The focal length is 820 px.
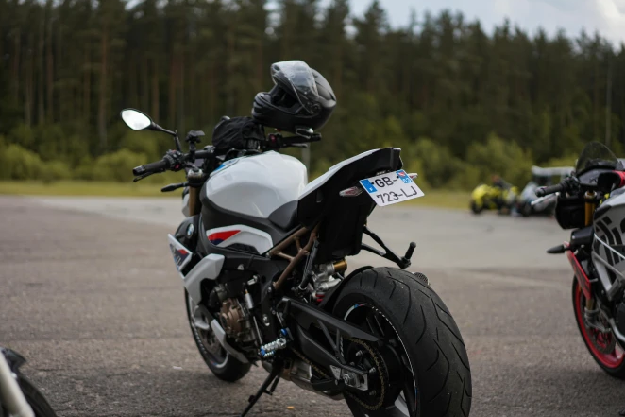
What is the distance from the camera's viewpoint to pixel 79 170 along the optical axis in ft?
181

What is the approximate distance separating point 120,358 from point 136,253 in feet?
22.4

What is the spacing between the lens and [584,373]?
512 cm

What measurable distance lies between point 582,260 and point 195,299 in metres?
2.27

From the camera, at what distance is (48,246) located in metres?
12.5

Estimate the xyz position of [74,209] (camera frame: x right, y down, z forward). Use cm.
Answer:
(-666, 3, 2273)

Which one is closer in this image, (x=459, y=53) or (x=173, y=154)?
(x=173, y=154)

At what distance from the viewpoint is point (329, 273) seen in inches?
145

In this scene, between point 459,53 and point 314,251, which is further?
point 459,53

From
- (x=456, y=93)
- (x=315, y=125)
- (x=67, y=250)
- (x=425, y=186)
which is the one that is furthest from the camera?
(x=456, y=93)

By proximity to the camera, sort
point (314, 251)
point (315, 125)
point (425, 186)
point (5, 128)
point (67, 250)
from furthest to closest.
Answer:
point (425, 186) > point (5, 128) > point (67, 250) > point (315, 125) > point (314, 251)

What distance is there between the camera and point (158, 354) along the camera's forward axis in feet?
17.9

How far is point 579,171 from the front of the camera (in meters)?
4.81

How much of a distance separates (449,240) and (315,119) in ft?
38.8

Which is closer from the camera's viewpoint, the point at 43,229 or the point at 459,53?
the point at 43,229

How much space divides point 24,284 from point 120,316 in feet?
7.22

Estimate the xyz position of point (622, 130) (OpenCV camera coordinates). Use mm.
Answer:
(2473, -625, 6557)

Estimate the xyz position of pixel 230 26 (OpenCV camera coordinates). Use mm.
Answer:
(-6161, -13671, 61719)

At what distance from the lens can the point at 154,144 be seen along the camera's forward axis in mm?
63969

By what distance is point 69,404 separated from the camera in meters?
4.12

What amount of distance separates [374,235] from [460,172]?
198ft

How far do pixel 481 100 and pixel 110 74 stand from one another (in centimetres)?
3203

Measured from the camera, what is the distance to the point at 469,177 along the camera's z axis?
5674cm
